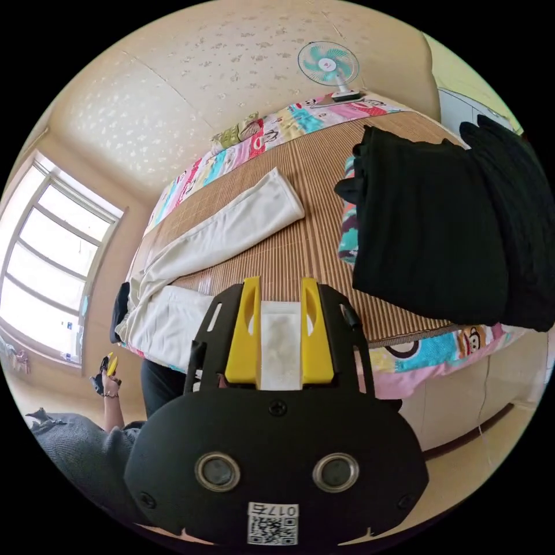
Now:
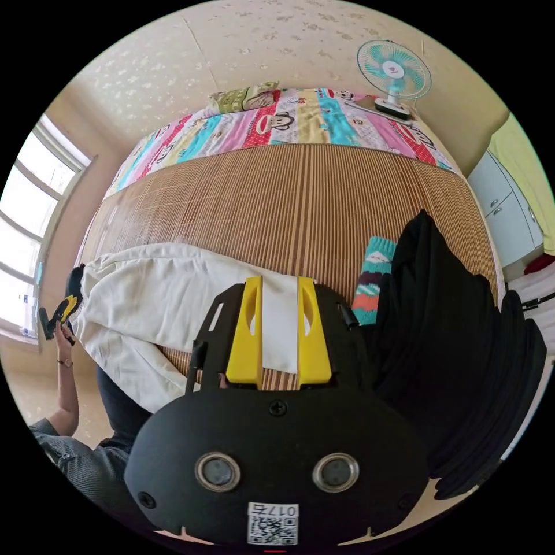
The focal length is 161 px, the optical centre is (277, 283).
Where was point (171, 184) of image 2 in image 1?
[203, 199]
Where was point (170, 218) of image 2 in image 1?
[207, 215]
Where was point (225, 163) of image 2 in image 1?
[240, 172]
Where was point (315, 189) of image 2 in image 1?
[303, 159]
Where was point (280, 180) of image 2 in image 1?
[279, 164]
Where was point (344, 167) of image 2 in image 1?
[319, 142]
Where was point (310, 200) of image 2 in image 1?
[301, 165]
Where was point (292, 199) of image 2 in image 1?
[289, 170]
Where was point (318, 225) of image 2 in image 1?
[309, 174]
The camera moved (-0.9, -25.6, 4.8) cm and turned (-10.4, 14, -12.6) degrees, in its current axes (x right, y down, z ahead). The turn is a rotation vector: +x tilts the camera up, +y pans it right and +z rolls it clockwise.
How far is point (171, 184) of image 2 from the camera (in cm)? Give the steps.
Match in image 1: (203, 199)
Lens distortion: too large to triangulate
Depth by eye ≈ 47.6 cm
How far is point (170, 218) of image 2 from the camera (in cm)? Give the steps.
Match in image 1: (207, 215)
Lens distortion: too large to triangulate
Depth by eye ≈ 43.0 cm
